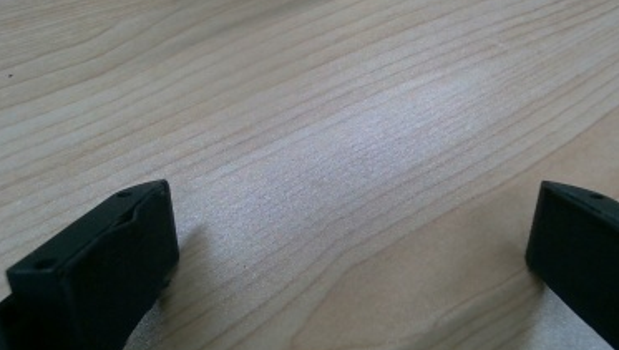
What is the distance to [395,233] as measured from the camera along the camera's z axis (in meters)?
0.100

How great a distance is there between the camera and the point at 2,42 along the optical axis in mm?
131

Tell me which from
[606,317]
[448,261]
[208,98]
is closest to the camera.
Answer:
[606,317]

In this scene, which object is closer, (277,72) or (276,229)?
(276,229)

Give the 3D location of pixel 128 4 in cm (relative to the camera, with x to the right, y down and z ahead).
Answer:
(-7.1, -6.7, 14.0)

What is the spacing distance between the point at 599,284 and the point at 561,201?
0.017 metres

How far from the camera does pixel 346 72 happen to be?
4.91 inches

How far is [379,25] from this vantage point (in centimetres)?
13.4

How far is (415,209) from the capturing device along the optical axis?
103 mm

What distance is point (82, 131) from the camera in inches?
4.52

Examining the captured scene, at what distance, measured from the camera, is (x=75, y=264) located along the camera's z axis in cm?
5.6

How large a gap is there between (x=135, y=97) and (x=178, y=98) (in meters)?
0.015

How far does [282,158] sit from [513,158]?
0.235 feet

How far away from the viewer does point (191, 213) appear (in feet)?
0.339

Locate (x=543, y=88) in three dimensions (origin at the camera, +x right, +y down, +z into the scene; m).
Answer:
(0.081, -0.030, 0.122)

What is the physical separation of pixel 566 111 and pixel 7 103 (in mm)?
187

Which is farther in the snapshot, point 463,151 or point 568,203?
point 463,151

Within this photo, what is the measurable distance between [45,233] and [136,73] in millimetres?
59

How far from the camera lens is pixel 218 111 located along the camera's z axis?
4.65 inches

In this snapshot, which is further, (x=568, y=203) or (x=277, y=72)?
(x=277, y=72)

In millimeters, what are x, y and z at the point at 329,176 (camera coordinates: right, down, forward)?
(6, 0, 108)

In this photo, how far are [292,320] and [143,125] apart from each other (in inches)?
3.01

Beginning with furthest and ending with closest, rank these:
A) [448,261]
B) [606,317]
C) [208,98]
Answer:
[208,98] > [448,261] > [606,317]
